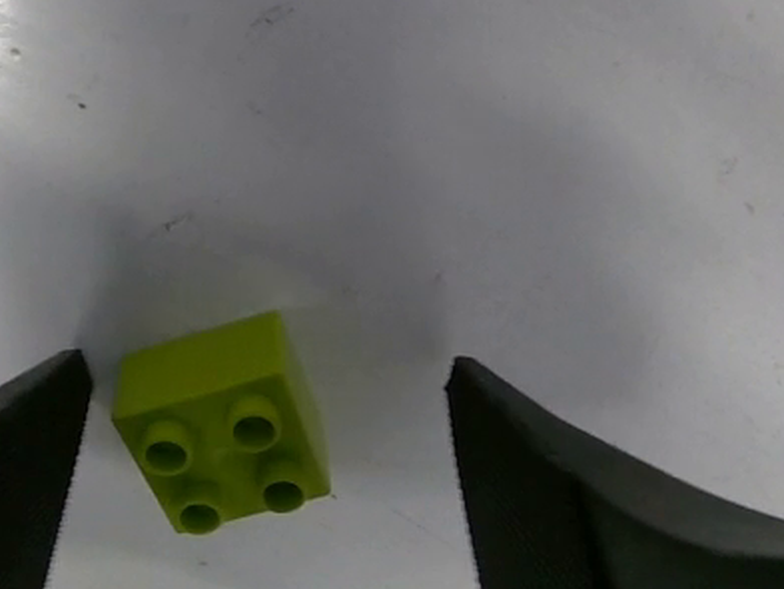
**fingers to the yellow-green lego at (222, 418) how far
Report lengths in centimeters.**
1.6

